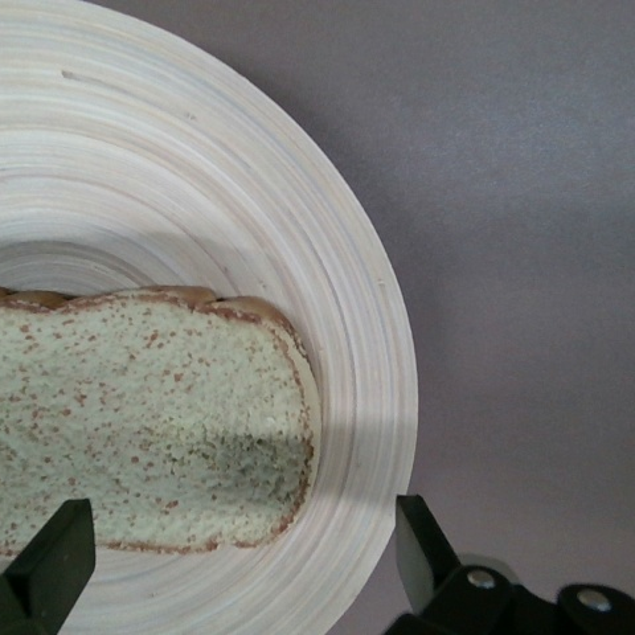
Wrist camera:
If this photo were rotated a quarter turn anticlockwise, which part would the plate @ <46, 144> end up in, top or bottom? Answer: Bottom
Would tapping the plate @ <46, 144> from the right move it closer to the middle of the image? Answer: No
